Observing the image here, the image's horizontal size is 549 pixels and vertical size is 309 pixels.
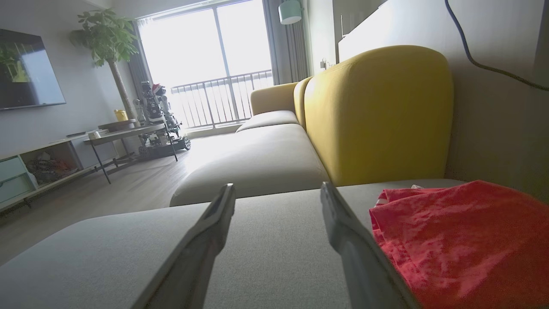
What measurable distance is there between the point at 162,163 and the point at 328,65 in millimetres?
2155

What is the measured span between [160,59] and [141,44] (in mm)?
350

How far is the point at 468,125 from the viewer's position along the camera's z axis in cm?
51.0

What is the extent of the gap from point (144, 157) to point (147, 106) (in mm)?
698

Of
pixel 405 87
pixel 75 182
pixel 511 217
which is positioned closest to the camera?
pixel 511 217

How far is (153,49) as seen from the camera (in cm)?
374.2

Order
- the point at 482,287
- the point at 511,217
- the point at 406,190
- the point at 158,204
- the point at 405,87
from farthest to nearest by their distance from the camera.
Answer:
the point at 158,204 → the point at 405,87 → the point at 406,190 → the point at 511,217 → the point at 482,287

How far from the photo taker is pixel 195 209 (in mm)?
520

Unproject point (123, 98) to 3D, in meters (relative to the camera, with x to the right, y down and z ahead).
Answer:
(-2.313, -1.108, 3.154)

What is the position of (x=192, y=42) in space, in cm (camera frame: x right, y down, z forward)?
(-146.1, -229.6, 369.2)

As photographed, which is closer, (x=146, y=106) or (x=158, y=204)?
(x=158, y=204)

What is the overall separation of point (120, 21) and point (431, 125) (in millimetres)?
3989

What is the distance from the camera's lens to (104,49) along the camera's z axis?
109.29 inches

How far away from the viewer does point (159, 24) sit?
3610 mm

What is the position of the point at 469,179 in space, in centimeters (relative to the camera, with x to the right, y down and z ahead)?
(50.0, 1.9, 53.0)

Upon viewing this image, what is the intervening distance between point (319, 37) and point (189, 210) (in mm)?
2463

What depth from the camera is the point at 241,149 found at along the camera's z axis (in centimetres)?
107.2

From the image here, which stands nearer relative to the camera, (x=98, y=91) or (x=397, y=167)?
(x=397, y=167)

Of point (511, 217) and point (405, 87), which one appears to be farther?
point (405, 87)

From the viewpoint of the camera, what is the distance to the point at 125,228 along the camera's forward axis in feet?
1.558

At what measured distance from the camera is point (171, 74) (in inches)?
152.87

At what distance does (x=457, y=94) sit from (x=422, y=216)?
465 millimetres

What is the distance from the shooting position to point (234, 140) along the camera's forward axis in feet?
4.434
